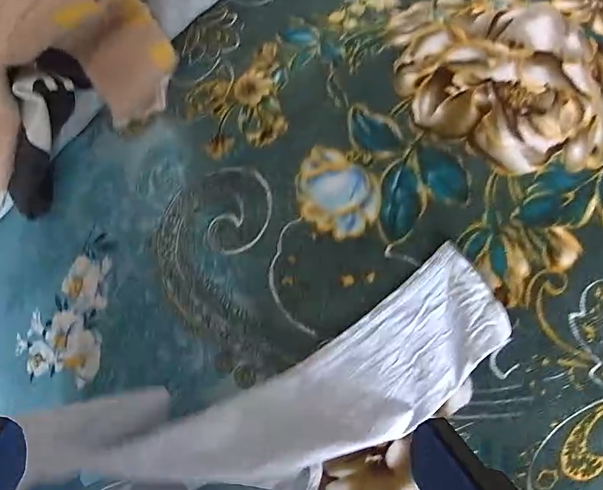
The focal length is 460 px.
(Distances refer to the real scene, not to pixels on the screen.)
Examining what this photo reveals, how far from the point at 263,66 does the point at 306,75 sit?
0.053m

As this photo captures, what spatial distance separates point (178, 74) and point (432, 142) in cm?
30.3

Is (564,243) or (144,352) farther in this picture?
(144,352)

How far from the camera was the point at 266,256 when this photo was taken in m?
0.409

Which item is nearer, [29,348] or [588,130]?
[588,130]

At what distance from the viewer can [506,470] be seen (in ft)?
0.955

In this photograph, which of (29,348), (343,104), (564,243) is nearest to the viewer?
(564,243)

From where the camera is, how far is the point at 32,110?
1.580 feet

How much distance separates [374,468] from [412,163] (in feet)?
0.811

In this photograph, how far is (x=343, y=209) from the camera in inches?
15.22

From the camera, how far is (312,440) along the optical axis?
0.326 m

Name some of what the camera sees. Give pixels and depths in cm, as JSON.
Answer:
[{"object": "bedspread", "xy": [366, 114], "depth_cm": 39.2}]

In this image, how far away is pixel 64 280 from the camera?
519mm

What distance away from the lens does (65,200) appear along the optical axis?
21.36 inches

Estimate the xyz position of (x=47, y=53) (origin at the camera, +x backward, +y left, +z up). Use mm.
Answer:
(-441, 285, 235)

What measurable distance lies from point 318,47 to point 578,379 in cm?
37.2

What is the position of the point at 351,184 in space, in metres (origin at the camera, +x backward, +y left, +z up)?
(-0.387, -0.043, 0.051)

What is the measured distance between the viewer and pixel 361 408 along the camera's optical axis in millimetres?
327
